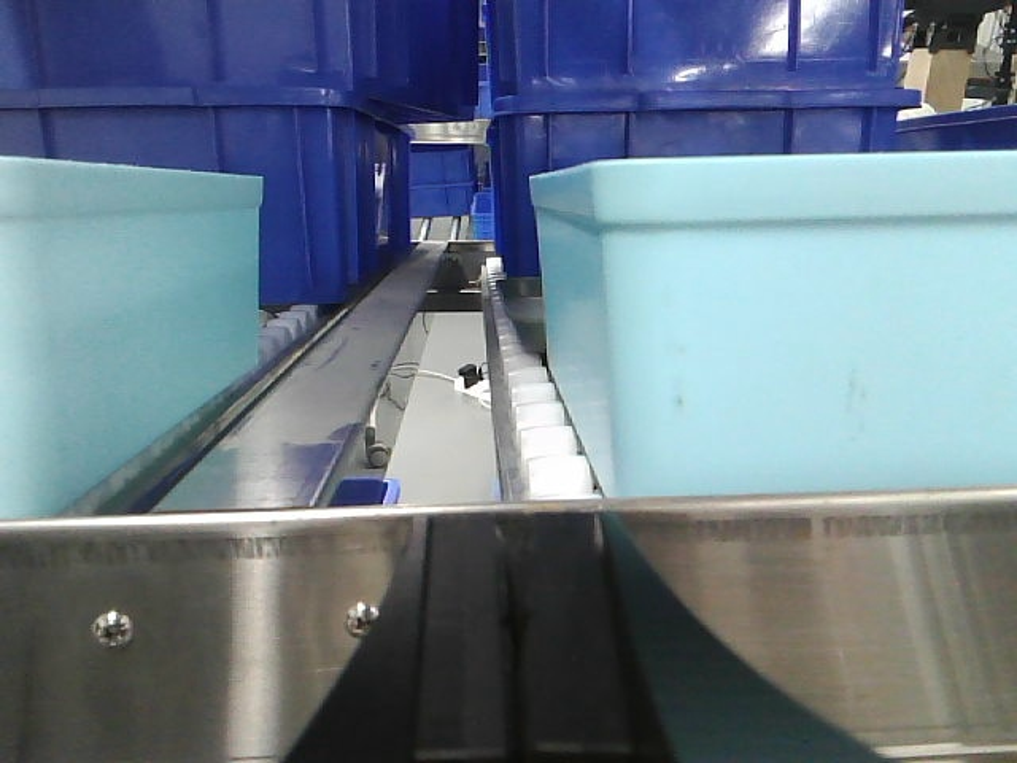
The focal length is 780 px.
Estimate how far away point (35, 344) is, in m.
0.247
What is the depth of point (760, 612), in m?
0.223
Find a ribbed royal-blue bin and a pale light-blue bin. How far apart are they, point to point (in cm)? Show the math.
Ribbed royal-blue bin: pixel (334, 166), depth ≈ 61.4 cm
Pale light-blue bin: pixel (129, 263), depth ≈ 30.4 cm
Offset in the image plane ≈ 11.3 cm
Depth offset = 61.4 − 30.4 = 31.0 cm
Straight-line distance = √(offset in the image plane² + depth offset²) = √(11.3² + 31.0²) = 33.0 cm
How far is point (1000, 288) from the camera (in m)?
0.239
